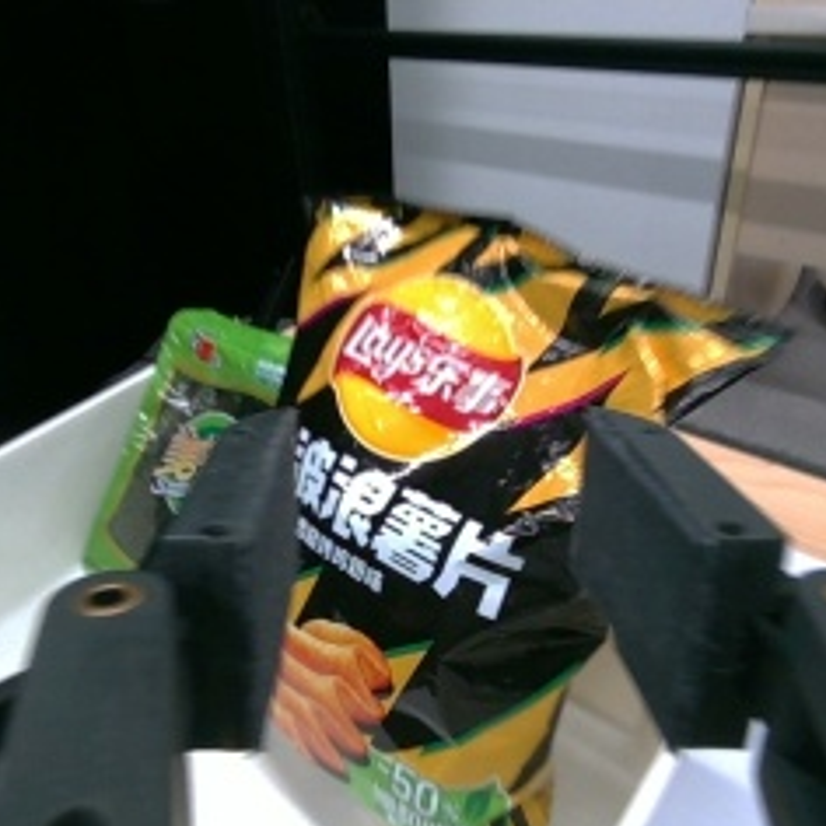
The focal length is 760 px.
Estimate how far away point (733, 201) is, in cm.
129.4
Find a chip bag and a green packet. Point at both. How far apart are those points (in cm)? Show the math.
Chip bag: at (467, 334), depth ~ 22.4 cm
Green packet: at (222, 358), depth ~ 34.8 cm
Offset across the image ~ 9.7 cm
Depth offset = 34.8 - 22.4 = 12.4 cm
Straight-line distance = sqrt(offset across the image**2 + depth offset**2) = sqrt(9.7**2 + 12.4**2) = 15.7 cm
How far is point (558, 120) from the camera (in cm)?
137.0
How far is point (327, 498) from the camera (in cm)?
23.4
